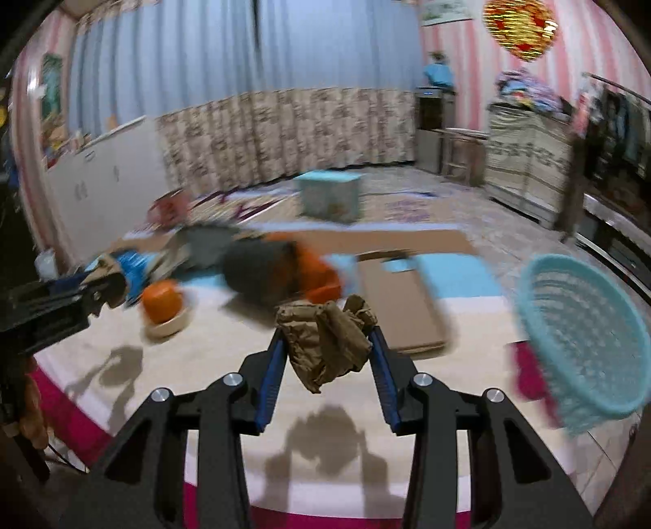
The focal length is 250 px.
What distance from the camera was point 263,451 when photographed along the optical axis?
12.4cm

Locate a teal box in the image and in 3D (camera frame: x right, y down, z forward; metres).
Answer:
(329, 195), at (0.005, -0.116, 0.397)

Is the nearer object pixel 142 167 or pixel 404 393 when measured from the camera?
pixel 404 393

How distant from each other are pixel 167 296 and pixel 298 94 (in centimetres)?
251.2

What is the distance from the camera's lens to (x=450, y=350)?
182 millimetres

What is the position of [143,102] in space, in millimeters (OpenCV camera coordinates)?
(-1588, -1426, 1371)

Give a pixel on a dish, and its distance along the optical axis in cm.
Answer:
[167,328], 20.8 cm

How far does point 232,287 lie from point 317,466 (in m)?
0.177

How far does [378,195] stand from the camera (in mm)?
499

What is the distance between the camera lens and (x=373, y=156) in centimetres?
268.2

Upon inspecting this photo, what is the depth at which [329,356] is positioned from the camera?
0.338ft

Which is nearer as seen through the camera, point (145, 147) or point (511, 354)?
point (511, 354)

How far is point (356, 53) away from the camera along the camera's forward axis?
1.929 m

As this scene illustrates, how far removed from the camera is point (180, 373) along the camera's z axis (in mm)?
174

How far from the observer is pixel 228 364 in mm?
184

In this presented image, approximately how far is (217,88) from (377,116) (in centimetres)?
171.8

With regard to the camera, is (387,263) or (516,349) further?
(387,263)

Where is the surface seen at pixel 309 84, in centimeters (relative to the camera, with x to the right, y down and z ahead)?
(-17.4, -181.4, 200.6)

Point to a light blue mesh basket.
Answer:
(586, 338)

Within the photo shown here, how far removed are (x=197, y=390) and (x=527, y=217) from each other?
2285 millimetres
